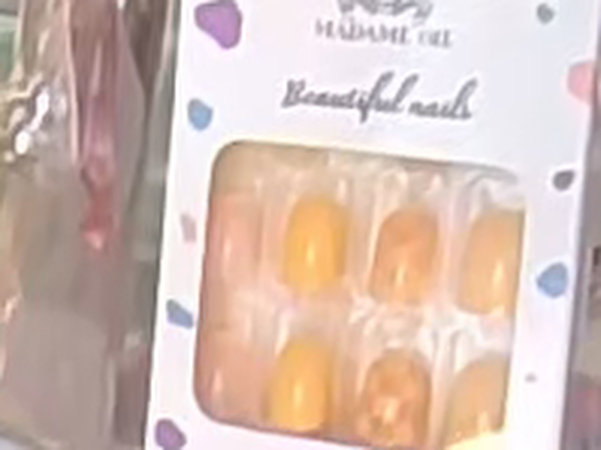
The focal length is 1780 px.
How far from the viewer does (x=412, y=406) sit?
11.27 inches

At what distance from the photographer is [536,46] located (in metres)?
0.27

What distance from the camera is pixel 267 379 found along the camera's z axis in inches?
11.64

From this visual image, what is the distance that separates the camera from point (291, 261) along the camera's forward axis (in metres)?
0.29

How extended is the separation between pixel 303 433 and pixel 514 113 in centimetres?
6.3

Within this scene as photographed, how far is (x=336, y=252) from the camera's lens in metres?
0.29

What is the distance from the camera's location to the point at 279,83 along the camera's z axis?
286 millimetres

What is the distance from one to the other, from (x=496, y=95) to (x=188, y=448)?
0.08 meters

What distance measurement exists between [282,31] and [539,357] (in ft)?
0.21

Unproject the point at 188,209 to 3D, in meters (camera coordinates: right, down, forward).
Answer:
(-0.018, -0.002, 0.294)

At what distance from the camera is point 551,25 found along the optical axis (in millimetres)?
272

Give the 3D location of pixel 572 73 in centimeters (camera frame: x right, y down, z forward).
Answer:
(4.1, -2.3, 27.1)

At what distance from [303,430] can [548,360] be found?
42 millimetres

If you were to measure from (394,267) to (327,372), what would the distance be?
0.02 metres

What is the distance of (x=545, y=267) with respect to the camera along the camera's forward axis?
0.27 meters

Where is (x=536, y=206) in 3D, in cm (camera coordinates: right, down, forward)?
(3.6, -0.3, 27.3)

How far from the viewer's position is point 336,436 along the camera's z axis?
289 mm
